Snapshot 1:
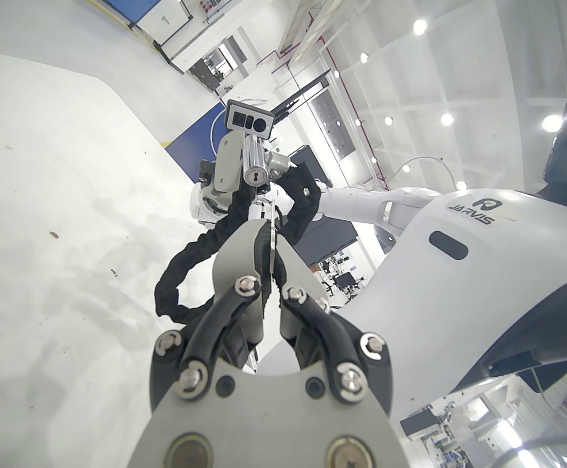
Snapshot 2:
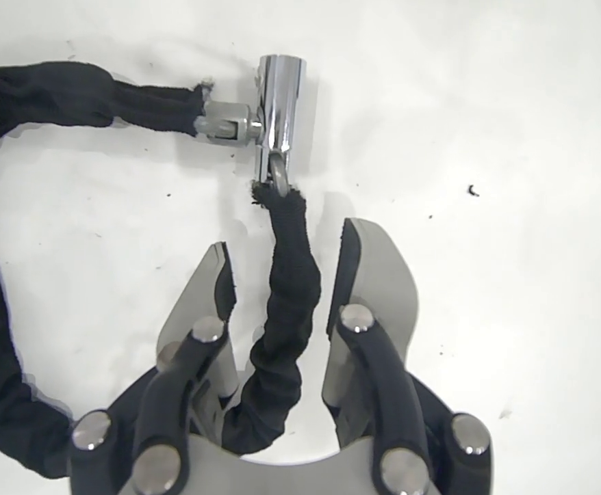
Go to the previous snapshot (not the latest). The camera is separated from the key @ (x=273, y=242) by 12 centimeters.
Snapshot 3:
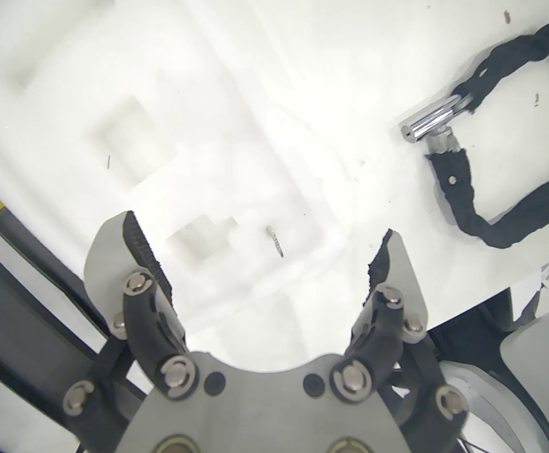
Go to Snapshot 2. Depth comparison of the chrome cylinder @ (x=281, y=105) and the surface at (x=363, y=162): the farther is the surface at (x=363, y=162).
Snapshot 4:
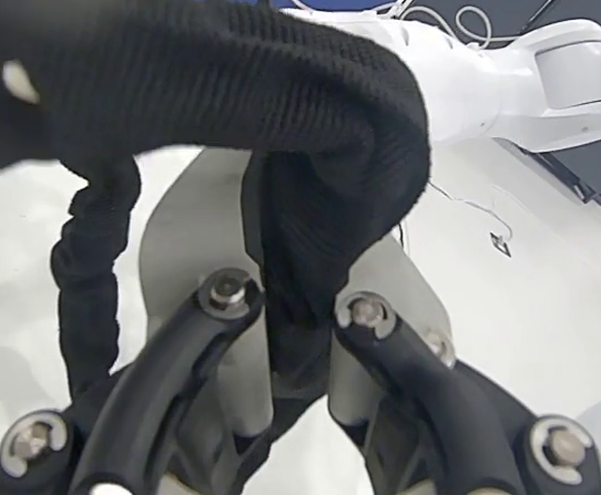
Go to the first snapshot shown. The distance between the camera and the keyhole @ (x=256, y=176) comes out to 16 centimeters.
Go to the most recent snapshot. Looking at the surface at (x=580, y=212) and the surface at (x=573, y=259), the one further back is the surface at (x=580, y=212).
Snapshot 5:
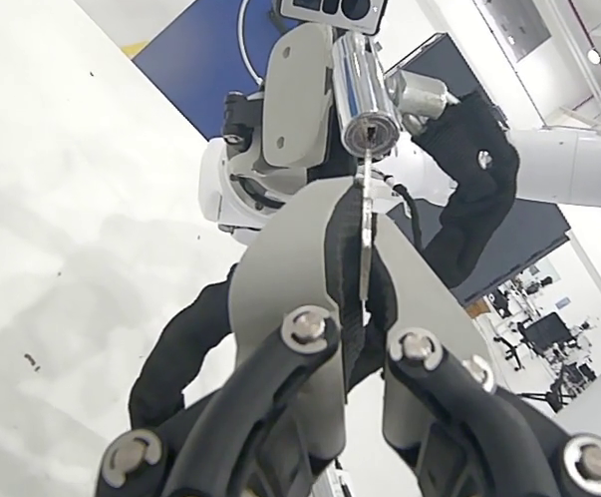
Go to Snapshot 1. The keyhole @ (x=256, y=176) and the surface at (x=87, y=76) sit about 68 centimeters from each other.
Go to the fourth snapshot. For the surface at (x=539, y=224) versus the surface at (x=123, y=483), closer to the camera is the surface at (x=123, y=483).
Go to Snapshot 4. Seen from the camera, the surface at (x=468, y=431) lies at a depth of 8 centimeters.
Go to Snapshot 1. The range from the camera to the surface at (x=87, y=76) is 50 centimeters.
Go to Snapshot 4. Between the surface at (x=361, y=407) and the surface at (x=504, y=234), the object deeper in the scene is the surface at (x=504, y=234).
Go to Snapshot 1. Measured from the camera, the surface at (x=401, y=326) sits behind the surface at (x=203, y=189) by 5 centimeters.
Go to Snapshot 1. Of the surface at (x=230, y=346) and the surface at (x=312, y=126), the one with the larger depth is the surface at (x=312, y=126).
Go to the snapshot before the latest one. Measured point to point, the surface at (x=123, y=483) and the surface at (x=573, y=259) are 369 centimeters apart.
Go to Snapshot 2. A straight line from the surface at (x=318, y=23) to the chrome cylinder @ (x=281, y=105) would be 4 centimeters long.
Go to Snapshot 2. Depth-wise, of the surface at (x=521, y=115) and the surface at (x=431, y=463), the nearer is the surface at (x=431, y=463).
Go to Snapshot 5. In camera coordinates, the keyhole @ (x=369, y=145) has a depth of 14 centimeters.
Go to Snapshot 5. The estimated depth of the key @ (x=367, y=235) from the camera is 12 centimeters.
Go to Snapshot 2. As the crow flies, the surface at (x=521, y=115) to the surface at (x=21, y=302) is 26 centimeters.
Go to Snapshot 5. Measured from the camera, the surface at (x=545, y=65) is 591 centimeters away.
